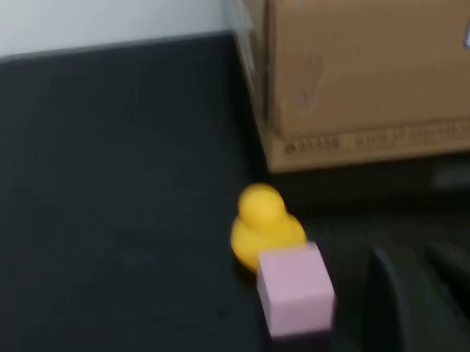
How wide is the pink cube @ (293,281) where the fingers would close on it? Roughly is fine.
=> About 4 cm
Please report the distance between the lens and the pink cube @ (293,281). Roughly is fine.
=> About 37 cm
